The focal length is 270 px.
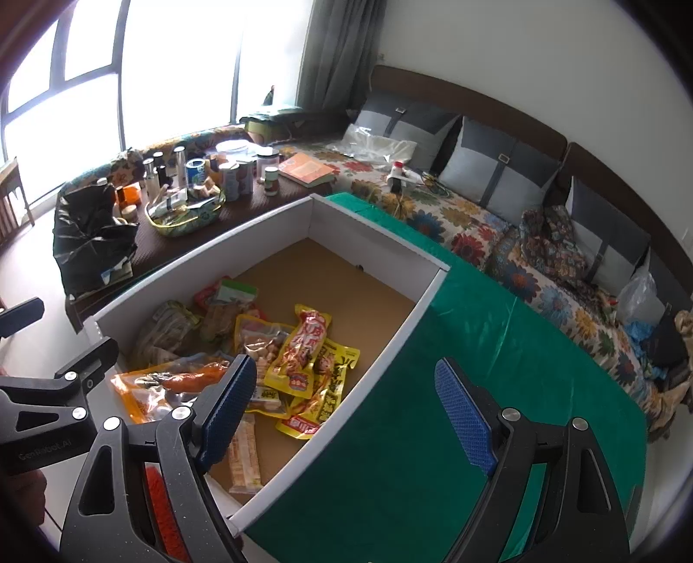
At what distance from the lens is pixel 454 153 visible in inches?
47.15

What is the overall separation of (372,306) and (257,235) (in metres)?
0.25

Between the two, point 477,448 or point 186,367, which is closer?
point 477,448

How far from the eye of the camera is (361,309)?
1.551 feet

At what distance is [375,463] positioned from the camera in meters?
0.29

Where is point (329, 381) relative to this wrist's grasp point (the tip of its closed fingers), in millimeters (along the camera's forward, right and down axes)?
(222, -19, 94)

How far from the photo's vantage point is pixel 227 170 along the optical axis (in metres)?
0.72

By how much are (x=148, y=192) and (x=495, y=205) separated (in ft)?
4.73

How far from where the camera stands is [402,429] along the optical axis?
0.32 meters

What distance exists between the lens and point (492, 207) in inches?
43.85

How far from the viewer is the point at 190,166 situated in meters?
0.76

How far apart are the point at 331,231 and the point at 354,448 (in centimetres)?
40.9

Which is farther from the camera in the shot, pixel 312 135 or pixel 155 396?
pixel 312 135

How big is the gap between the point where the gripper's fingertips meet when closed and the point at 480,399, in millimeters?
71

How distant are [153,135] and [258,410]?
3186 mm

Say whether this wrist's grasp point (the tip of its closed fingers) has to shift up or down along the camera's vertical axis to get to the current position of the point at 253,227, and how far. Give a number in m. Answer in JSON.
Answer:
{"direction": "up", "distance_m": 0.140}

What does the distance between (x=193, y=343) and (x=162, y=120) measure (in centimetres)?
307.1

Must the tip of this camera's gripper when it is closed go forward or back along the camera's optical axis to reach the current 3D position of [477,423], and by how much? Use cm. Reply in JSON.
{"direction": "back", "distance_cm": 6.3}

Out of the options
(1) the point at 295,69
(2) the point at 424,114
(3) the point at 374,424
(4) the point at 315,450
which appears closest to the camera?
(4) the point at 315,450

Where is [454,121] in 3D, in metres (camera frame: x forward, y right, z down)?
(1.171, 0.613, -0.902)

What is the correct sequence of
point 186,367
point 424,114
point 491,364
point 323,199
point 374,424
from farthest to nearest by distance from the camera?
point 424,114, point 323,199, point 491,364, point 374,424, point 186,367

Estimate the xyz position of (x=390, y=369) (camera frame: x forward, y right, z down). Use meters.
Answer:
(0.392, 0.073, 0.127)

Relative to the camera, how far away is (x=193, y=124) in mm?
2345

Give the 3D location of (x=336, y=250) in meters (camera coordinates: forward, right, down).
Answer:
(0.565, -0.013, -0.076)

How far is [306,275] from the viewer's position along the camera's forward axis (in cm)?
51.0

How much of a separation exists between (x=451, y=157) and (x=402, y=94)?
1.742 ft

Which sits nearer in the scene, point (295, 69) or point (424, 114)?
point (424, 114)
